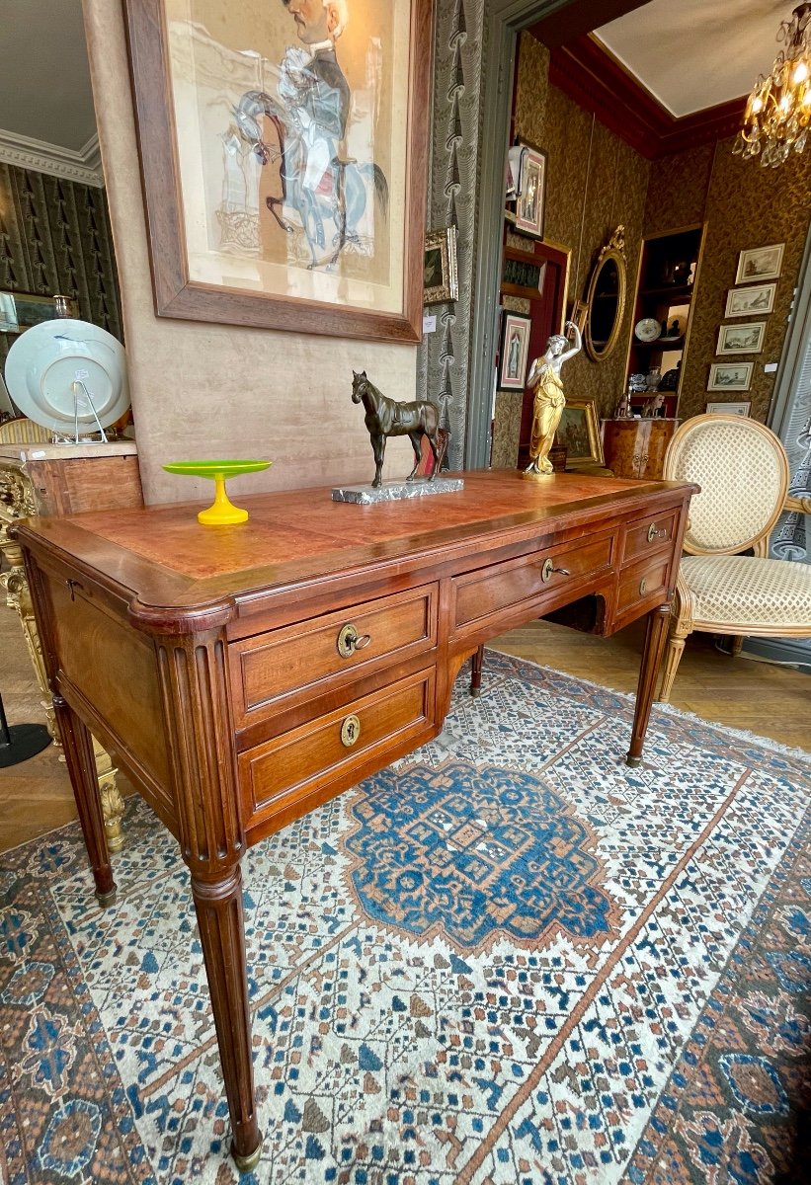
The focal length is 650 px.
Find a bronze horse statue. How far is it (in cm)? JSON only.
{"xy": [398, 425], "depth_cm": 145.6}
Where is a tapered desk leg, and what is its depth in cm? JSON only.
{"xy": [230, 1003], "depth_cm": 96.8}
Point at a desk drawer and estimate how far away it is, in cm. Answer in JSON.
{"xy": [331, 648], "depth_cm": 95.9}
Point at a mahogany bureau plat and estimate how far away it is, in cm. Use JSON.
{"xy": [313, 657], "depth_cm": 94.0}
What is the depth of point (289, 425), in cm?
166.2
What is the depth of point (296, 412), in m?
1.68
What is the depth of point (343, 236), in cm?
168.4
